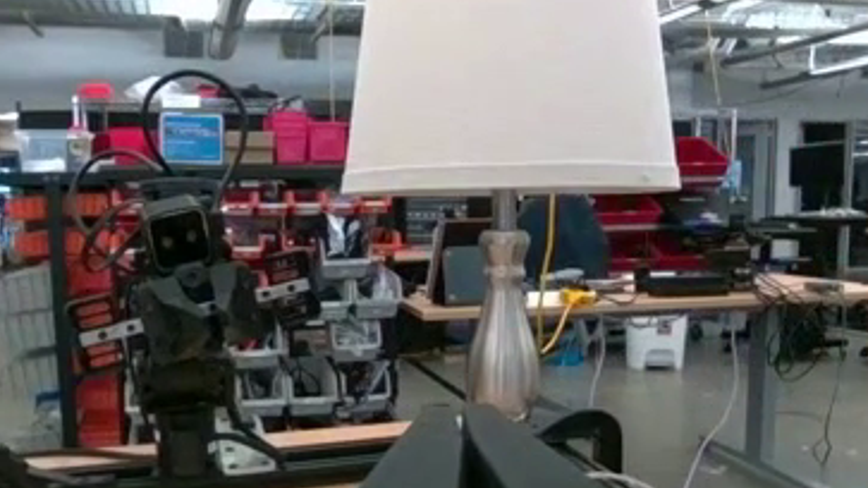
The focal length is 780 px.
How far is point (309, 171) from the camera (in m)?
2.244
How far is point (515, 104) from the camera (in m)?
0.493
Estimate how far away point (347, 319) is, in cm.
228.8
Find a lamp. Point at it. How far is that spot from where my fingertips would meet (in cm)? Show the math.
Where the fingertips would meet: pixel (452, 435), depth ≈ 10.9 cm
Lamp: pixel (512, 104), depth ≈ 49.3 cm
Forward = object depth - fingertip depth = 49.3 - 10.9 = 38.4 cm
Right of the fingertips ≈ 7.6 cm
Down from the fingertips ≈ -14.5 cm
Distance = sqrt(forward^2 + right^2 + down^2) = sqrt(38.4^2 + 7.6^2 + (-14.5)^2) = 41.7 cm
